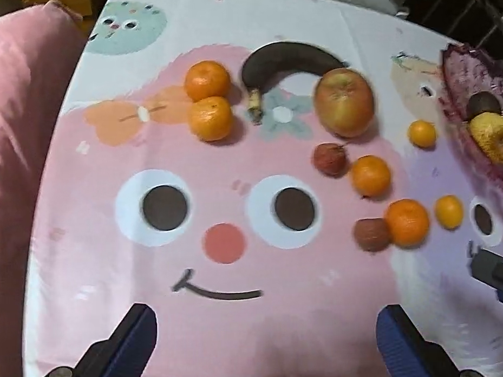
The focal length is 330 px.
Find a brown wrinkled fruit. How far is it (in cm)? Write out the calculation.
Location: (371, 234)
Edges: (367, 218), (375, 252)
Span in pixels = sqrt((375 - 367)^2 + (252 - 218)^2) = 35 px
True span ≈ 3.1 cm
Depth = focal length * true span / span in pixels = 330 * 3.1 / 35 = 29.2 cm
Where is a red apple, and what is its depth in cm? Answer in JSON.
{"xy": [344, 102], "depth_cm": 28.8}
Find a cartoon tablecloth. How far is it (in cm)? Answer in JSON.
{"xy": [210, 158], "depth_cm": 29.2}
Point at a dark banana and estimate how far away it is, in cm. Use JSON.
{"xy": [286, 63], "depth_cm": 33.2}
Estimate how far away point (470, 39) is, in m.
0.63
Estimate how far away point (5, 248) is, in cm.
39.6
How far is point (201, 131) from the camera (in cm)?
27.9
